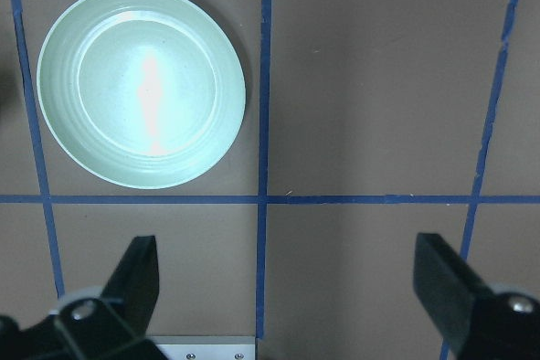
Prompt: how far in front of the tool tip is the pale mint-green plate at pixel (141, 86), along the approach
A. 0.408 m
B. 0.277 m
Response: B

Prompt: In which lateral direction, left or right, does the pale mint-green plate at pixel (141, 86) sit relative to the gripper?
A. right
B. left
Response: B

